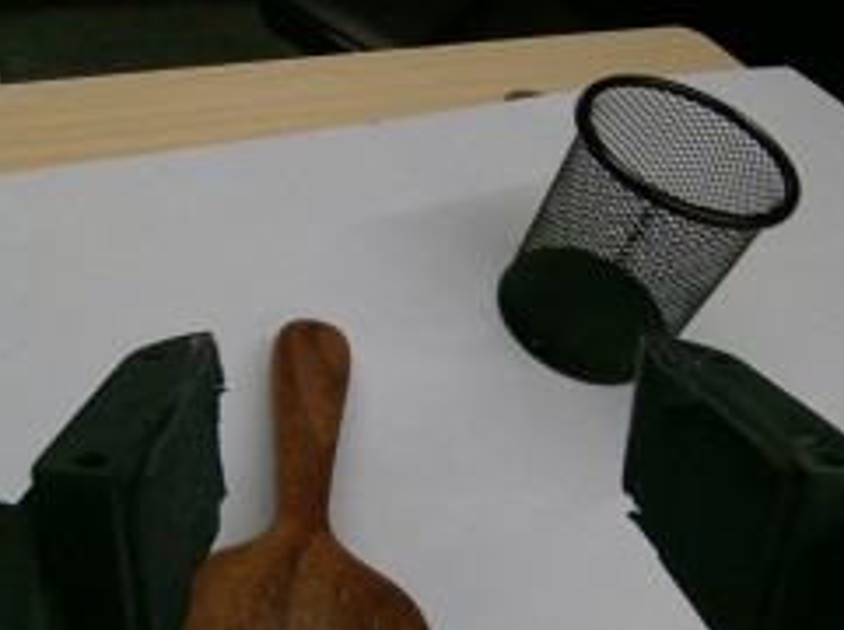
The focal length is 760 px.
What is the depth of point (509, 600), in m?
0.264
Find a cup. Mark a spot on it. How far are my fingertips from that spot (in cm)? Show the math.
Where the fingertips would meet: at (446, 405), depth ≈ 11.2 cm
Cup: at (653, 236), depth ≈ 27.5 cm
Ahead = object depth − fingertip depth = 27.5 − 11.2 = 16.3 cm
Right of the fingertips ≈ 9.0 cm
Down from the fingertips ≈ -5.9 cm
Distance = √(ahead² + right² + down²) = √(16.3² + 9.0² + (-5.9)²) = 19.5 cm
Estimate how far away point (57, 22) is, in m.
1.505
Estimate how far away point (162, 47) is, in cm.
154.2
